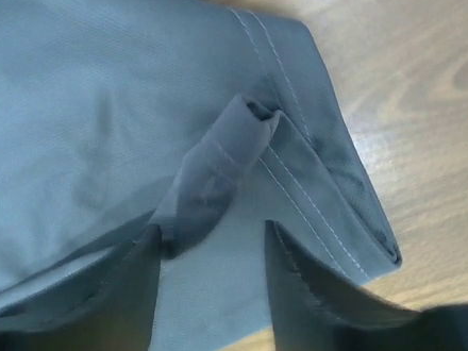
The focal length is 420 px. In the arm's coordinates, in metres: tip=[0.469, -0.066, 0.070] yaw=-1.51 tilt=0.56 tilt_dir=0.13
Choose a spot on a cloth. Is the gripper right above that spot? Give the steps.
Cloth: at (60, 73)
Spot straight below the gripper: (213, 221)
Gap right in the picture ≈ -0.064 m
Gap up in the picture ≈ 0.052 m
Picture right, in the arm's axes = (cos(yaw), sin(yaw)) = (cos(-1.51), sin(-1.51)) = (0.061, -0.998)
Picture up, in the arm's axes = (-sin(yaw), cos(yaw)) = (0.998, 0.061)
Move = gap right * picture right + gap up * picture up = -0.064 * (0.061, -0.998) + 0.052 * (0.998, 0.061) = (0.048, 0.067) m
Goal = tip + move = (0.469, -0.066) + (0.048, 0.067) = (0.517, 0.001) m
Distance to move = sqrt(0.048^2 + 0.067^2) = 0.082 m
Lined up (within 0.02 m)? 0.082 >= 0.02, so no
